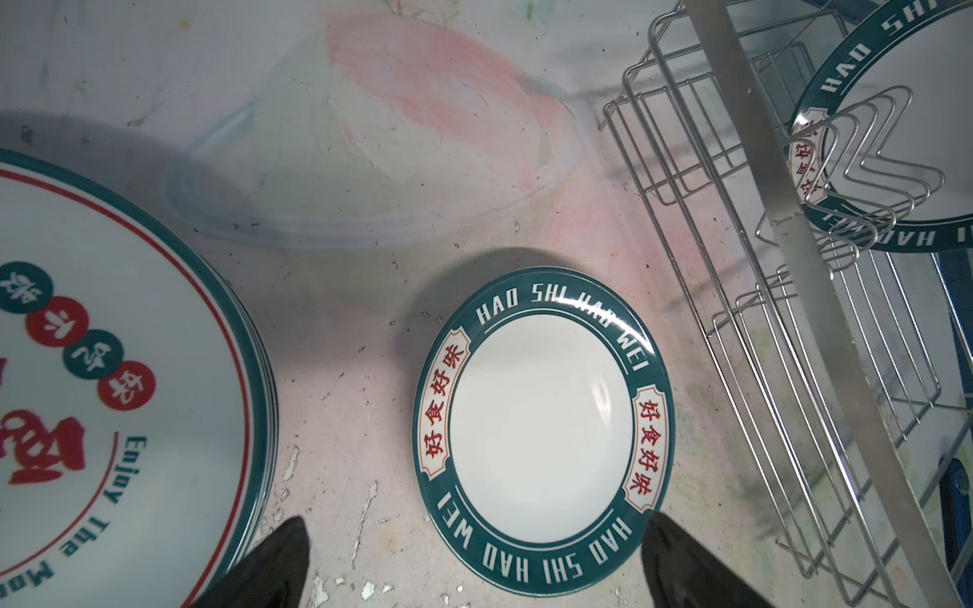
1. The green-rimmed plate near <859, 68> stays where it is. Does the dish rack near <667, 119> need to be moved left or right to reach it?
Right
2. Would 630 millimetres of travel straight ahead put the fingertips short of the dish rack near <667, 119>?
No
